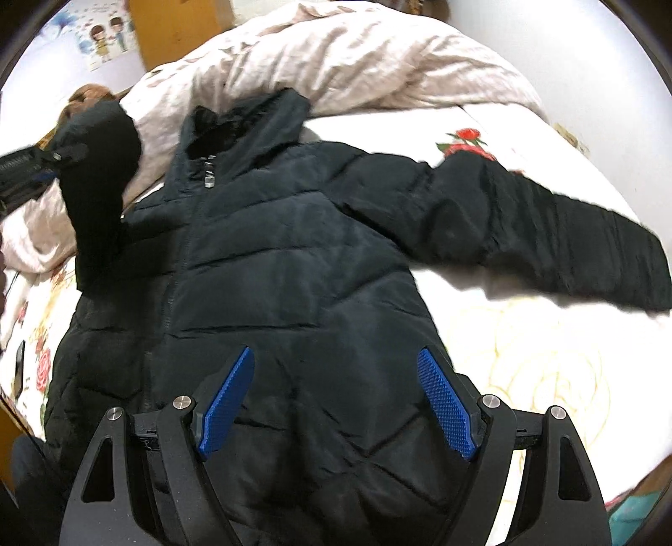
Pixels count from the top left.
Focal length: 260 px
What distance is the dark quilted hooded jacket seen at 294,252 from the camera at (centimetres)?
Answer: Estimated at 23 cm.
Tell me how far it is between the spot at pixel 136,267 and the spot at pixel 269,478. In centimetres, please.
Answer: Straight line: 29 cm.
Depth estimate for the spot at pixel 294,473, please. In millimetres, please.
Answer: Close to 128 mm.
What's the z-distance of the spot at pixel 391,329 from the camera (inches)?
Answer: Depth: 7 in.
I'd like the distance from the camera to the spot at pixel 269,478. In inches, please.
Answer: I'd estimate 5 in.
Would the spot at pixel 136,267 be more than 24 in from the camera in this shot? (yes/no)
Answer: no
